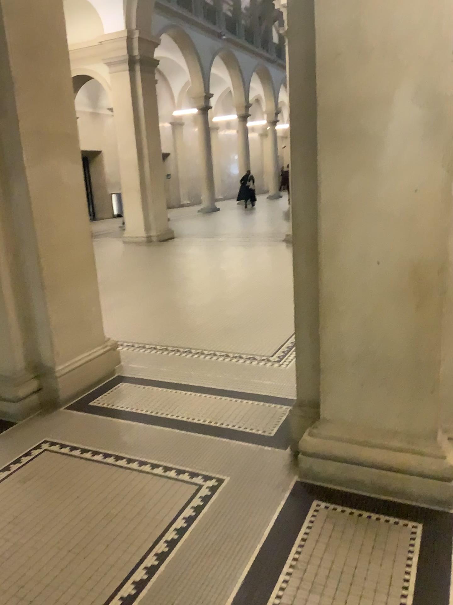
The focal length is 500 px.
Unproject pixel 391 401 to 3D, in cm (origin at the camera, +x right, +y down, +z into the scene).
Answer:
(77, 49, 232)

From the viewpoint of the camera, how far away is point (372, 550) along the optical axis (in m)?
2.04

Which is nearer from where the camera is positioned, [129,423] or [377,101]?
[377,101]

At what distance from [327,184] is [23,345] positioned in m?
2.37

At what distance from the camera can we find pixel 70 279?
11.8 feet

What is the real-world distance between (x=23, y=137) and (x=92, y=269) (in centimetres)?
105

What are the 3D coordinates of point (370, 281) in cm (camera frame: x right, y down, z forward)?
(65, -6, 223)

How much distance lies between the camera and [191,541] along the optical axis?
214 cm

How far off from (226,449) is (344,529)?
87cm

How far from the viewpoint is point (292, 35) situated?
237 cm

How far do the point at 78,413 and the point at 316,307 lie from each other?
1.87 m

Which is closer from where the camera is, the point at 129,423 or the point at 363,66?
the point at 363,66

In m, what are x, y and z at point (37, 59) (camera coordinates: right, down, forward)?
(-1.20, -1.51, 3.20)

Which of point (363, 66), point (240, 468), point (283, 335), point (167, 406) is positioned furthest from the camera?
point (283, 335)

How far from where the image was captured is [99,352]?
3.92 meters

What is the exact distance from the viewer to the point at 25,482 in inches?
104

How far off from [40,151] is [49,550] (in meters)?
2.39

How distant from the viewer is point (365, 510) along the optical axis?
2.27 m

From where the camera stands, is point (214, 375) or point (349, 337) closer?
point (349, 337)

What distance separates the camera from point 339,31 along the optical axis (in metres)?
2.09

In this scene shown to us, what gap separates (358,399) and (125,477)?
4.17 feet

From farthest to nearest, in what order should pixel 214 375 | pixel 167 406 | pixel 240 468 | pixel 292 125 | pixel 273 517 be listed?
pixel 214 375 → pixel 167 406 → pixel 240 468 → pixel 292 125 → pixel 273 517

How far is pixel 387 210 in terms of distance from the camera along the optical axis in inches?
84.1
